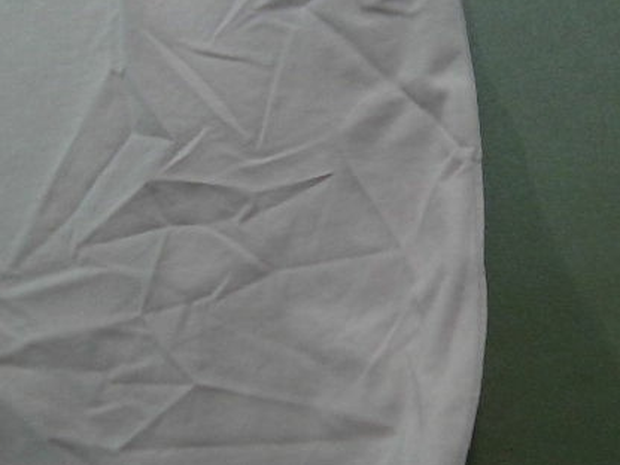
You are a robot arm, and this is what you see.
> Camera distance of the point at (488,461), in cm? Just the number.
19.2
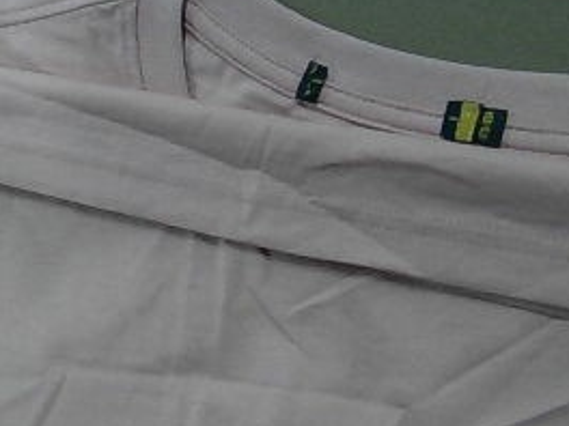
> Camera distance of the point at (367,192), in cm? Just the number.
31.3
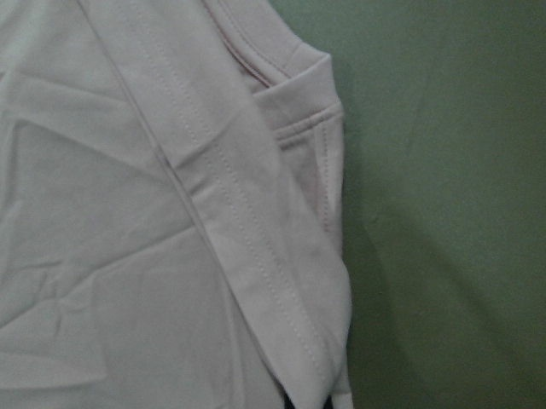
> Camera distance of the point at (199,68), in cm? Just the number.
16.4
